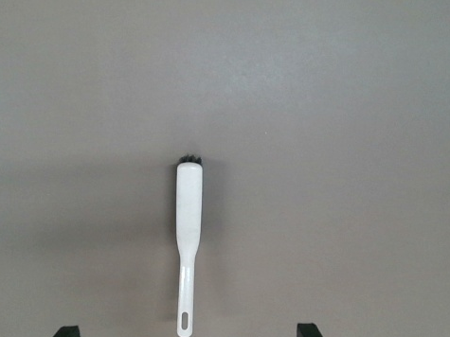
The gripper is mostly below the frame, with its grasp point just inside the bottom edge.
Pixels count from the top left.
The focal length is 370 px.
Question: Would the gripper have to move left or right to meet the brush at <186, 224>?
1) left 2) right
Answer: 1)

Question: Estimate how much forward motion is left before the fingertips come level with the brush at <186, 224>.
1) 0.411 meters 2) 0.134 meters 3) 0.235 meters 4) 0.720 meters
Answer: 1)

